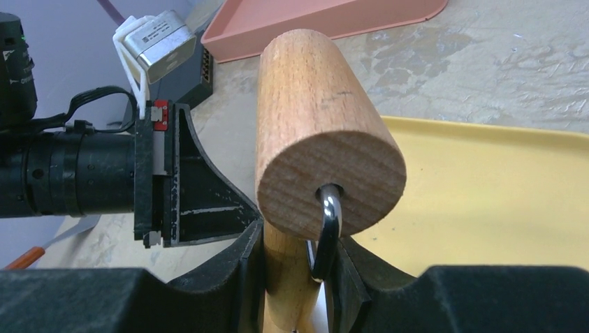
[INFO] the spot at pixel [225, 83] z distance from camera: 0.443 m.
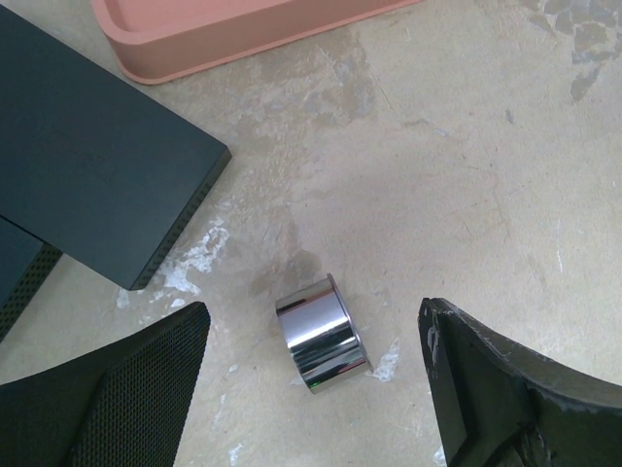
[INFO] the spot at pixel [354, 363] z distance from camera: 0.213 m.
